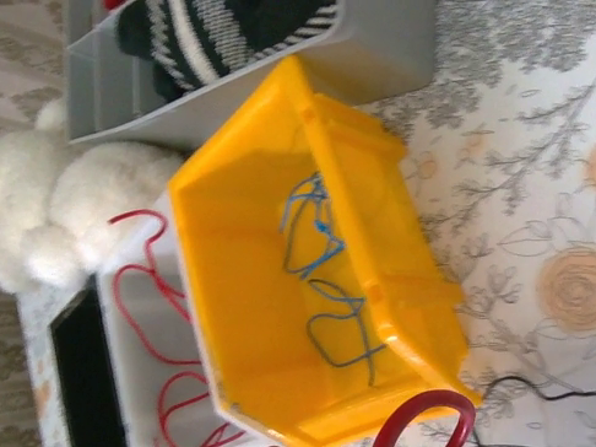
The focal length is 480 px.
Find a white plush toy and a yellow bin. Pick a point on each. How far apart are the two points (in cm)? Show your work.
White plush toy: at (45, 195), depth ≈ 37.9 cm
Yellow bin: at (275, 386), depth ≈ 27.5 cm
Gap across the image ≈ 24.3 cm
Depth gap = 37.9 − 27.5 = 10.4 cm
Total distance = √(gap across the image² + depth gap²) = √(24.3² + 10.4²) = 26.4 cm
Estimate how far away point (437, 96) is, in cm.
26.0
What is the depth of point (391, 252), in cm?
22.0
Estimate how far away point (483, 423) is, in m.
0.247
